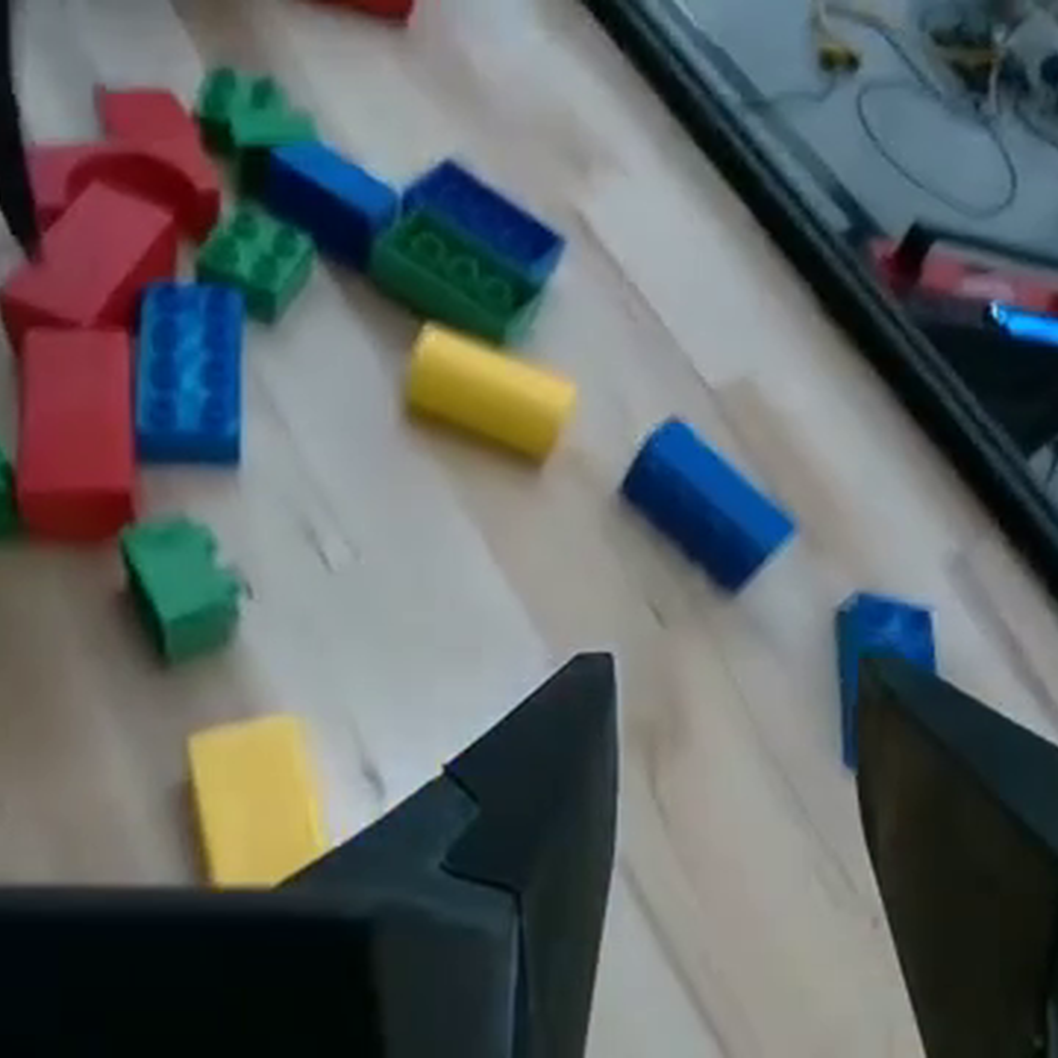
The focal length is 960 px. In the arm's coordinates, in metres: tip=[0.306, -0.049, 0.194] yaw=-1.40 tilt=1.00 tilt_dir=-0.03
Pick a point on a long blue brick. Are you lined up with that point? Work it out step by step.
Long blue brick: pixel (692, 495)
Spot straight below the gripper: (456, 993)
Error right in the image ~ 0.064 m
Error up in the image ~ 0.169 m
Image right, in the arm's axes = (cos(yaw), sin(yaw)) = (cos(-1.40), sin(-1.40)) = (0.170, -0.985)
Image up, in the arm's axes = (-sin(yaw), cos(yaw)) = (0.985, 0.170)
Move = error right * image right + error up * image up = 0.064 * (0.170, -0.985) + 0.169 * (0.985, 0.170) = (0.177, -0.034) m
Goal = tip + move = (0.306, -0.049) + (0.177, -0.034) = (0.483, -0.083) m
Length of the move = sqrt(0.177**2 + (-0.034)**2) = 0.180 m
Lined up (within 0.02 m)? 0.180 >= 0.02, so no
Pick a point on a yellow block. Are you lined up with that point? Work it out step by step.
Yellow block: pixel (495, 395)
Spot straight below the gripper: (456, 993)
Error right in the image ~ -0.013 m, after correcting for the viewing angle (in raw pixels, the point is right of the landing spot)
Error up in the image ~ 0.196 m
Image right, in the arm's axes = (cos(yaw), sin(yaw)) = (cos(-1.40), sin(-1.40)) = (0.170, -0.985)
Image up, in the arm's axes = (-sin(yaw), cos(yaw)) = (0.985, 0.170)
Move = error right * image right + error up * image up = -0.013 * (0.170, -0.985) + 0.196 * (0.985, 0.170) = (0.191, 0.046) m
Goal = tip + move = (0.306, -0.049) + (0.191, 0.046) = (0.497, -0.003) m
Length of the move = sqrt(0.191**2 + 0.046**2) = 0.196 m
Lined up (within 0.02 m)? 0.196 >= 0.02, so no
